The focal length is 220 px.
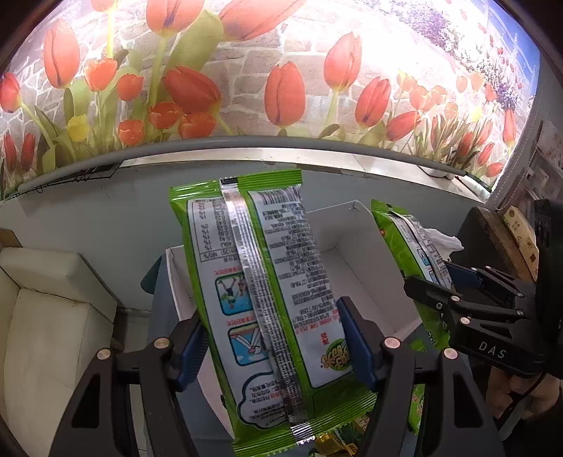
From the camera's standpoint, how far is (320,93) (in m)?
0.252

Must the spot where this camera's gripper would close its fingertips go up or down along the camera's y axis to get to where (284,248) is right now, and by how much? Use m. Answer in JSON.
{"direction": "up", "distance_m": 0.033}

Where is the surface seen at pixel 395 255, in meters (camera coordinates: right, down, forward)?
(0.099, 0.010, 0.164)

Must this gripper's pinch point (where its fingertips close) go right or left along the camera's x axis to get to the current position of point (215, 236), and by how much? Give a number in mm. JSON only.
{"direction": "left", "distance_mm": 28}

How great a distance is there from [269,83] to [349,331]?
0.295 metres

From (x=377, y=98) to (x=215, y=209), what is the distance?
1.077 feet

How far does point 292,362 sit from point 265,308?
0.026 metres

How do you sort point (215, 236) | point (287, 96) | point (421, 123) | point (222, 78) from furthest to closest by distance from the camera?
point (421, 123) → point (287, 96) → point (222, 78) → point (215, 236)

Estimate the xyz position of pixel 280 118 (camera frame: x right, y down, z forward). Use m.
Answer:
(0.004, -0.182, 0.277)

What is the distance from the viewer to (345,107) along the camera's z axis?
273 millimetres

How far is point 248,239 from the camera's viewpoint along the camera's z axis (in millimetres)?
95

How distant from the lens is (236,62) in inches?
7.87

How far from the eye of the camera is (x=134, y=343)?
2.331 ft

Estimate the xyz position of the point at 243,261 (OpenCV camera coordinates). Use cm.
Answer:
(-1.5, 0.8, 9.1)

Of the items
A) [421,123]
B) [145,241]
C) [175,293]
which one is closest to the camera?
[175,293]

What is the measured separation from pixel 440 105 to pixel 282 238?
1.442 ft

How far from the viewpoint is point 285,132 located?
0.296 m

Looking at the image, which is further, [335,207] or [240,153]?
[240,153]

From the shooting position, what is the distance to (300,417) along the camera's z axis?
2.99 inches

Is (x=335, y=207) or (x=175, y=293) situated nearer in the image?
(x=175, y=293)

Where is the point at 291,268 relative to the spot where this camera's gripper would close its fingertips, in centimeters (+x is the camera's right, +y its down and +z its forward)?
(0.6, -2.4, -3.6)

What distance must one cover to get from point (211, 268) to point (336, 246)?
0.340 metres

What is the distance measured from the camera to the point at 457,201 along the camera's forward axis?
0.455m

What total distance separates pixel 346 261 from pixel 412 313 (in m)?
0.159

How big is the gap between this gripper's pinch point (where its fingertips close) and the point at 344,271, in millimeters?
270

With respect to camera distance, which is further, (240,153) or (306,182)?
(306,182)

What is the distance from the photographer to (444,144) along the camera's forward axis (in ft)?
1.113
